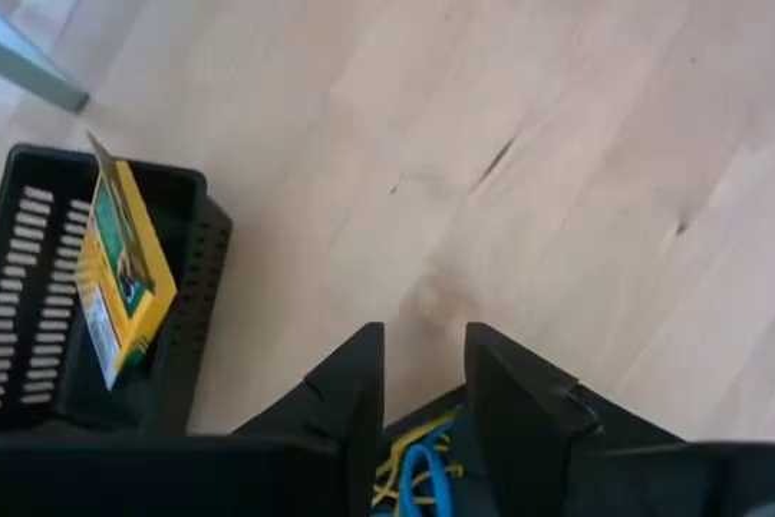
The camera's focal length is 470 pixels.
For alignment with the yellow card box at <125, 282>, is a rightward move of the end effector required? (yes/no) no
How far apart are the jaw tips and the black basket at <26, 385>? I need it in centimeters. 25.0 centimeters, roughly.
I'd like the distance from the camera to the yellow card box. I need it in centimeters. Approximately 19.9 centimeters.
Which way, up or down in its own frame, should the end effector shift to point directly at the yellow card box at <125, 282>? Go down.
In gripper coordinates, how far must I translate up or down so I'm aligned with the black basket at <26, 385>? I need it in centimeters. It's 9.2 centimeters down.
